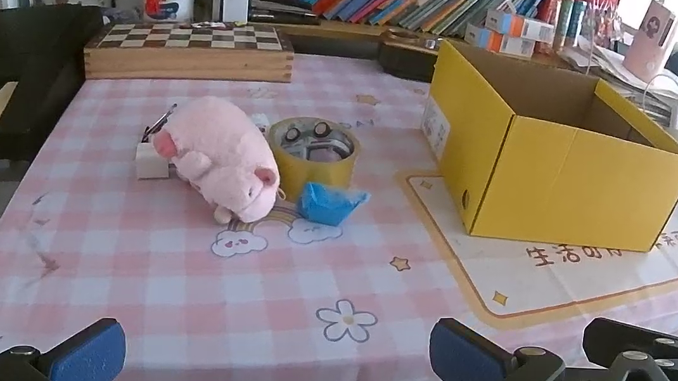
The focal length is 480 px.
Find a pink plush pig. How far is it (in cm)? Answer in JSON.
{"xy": [223, 160], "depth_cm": 34.9}
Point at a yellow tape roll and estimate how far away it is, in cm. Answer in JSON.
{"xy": [313, 158], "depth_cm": 40.6}
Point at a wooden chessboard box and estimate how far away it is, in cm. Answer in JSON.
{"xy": [190, 49], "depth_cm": 59.1}
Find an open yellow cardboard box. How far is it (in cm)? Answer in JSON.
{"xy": [556, 156], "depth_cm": 33.5}
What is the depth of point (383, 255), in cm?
36.0
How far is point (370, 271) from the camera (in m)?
0.344
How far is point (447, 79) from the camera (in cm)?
47.3
